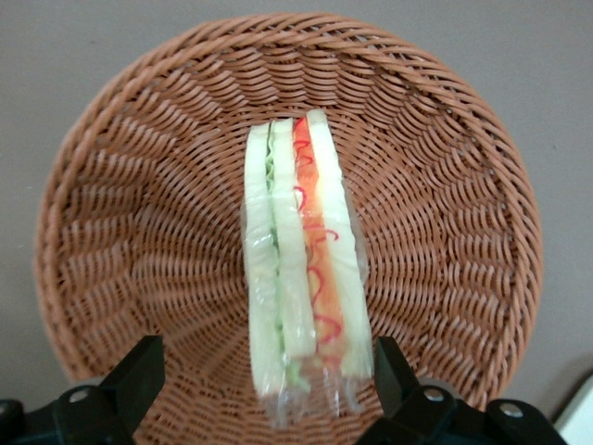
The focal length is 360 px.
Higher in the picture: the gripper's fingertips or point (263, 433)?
The gripper's fingertips
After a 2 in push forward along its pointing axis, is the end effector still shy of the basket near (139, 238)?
Yes
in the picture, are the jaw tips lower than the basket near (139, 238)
Yes
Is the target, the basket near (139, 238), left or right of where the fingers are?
left
